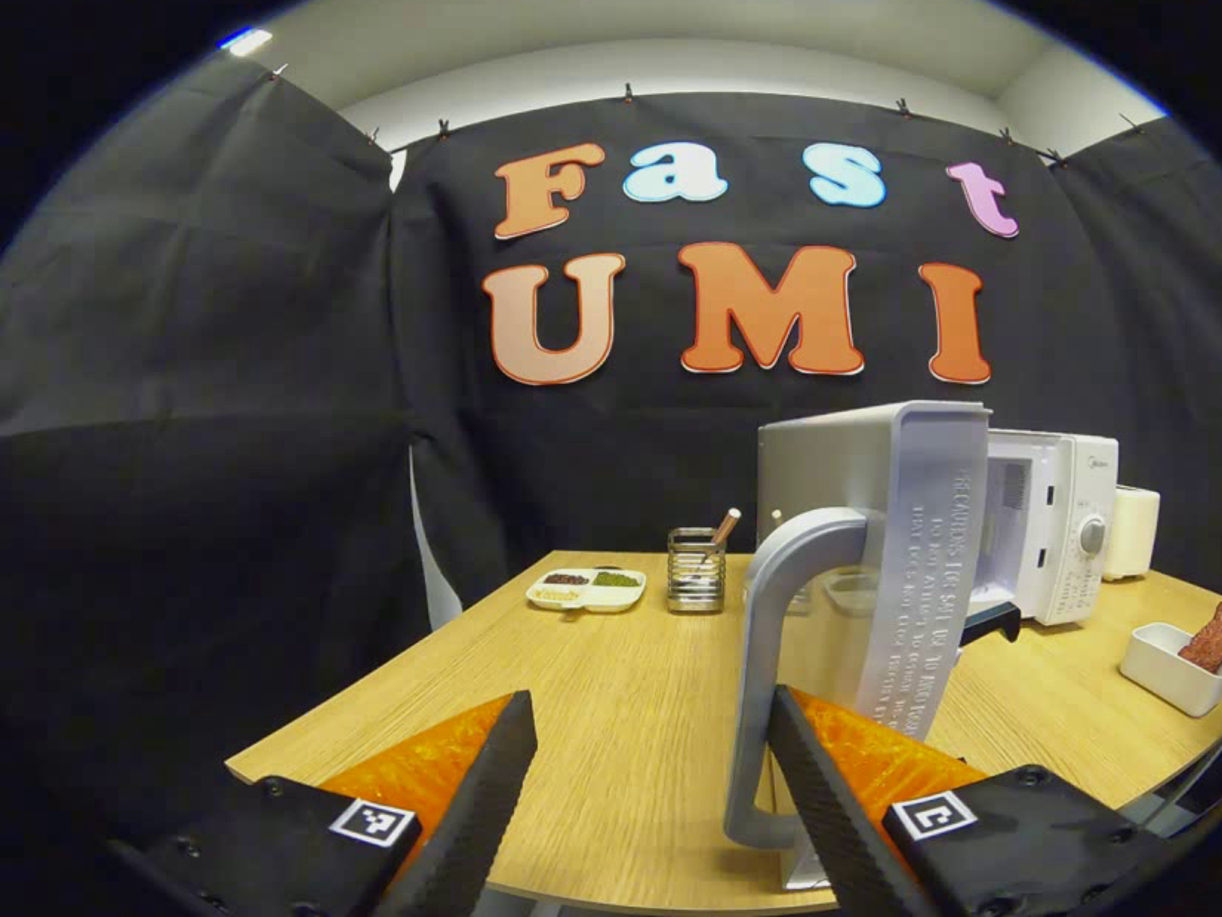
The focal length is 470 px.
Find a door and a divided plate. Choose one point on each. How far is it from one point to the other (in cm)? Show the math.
Door: at (929, 563), depth ≈ 11.7 cm
Divided plate: at (585, 590), depth ≈ 67.2 cm
Difference across the image ≈ 20.8 cm
Depth difference = 67.2 − 11.7 = 55.5 cm
Distance = √(difference across the image² + depth difference²) = √(20.8² + 55.5²) = 59.3 cm
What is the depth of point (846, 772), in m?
0.085
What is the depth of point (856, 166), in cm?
76.0
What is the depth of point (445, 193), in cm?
93.3
